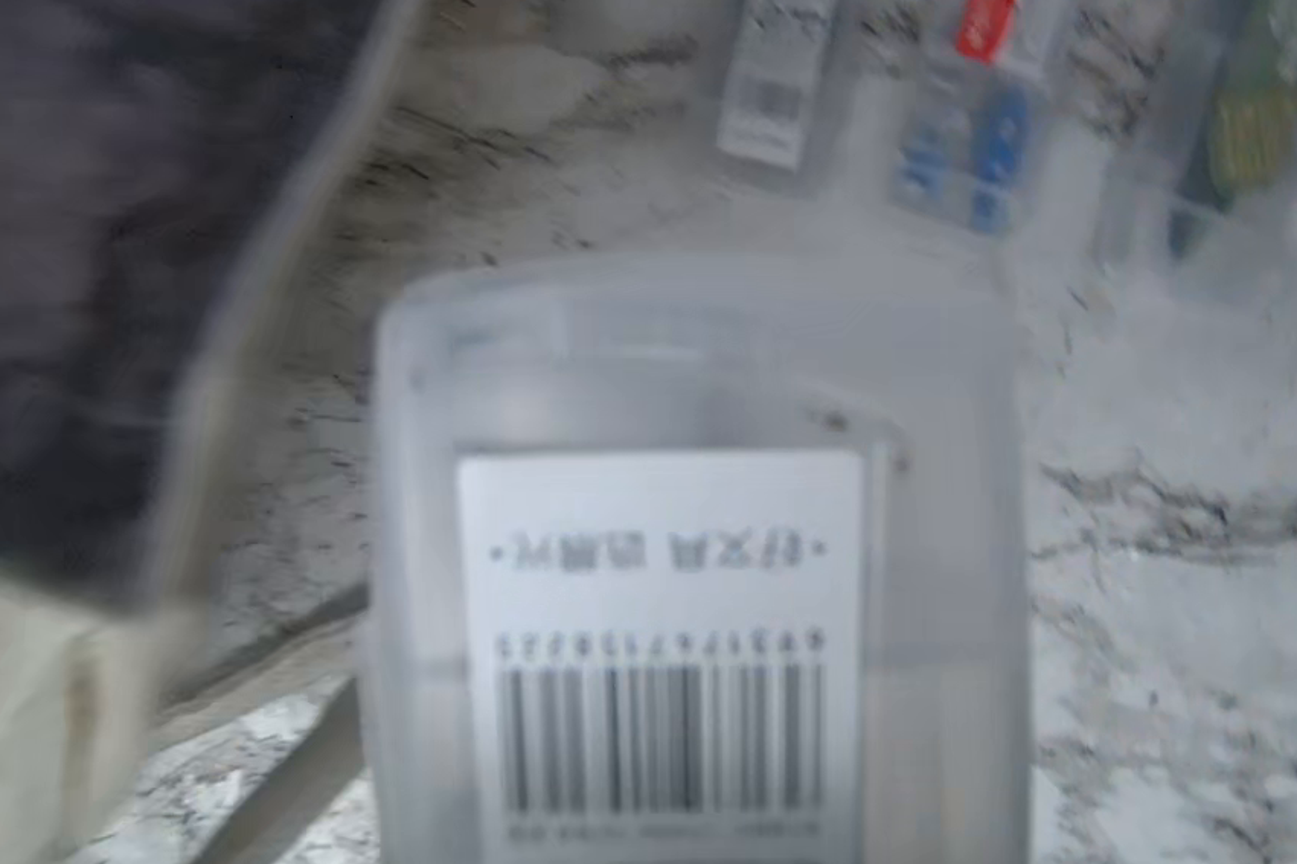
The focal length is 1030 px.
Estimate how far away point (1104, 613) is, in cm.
30.9
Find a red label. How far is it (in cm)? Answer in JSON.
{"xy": [983, 22], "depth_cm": 30.8}
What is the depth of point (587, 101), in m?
0.33
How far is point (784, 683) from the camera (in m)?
0.07
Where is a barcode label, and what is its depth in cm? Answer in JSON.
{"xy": [689, 733], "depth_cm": 6.8}
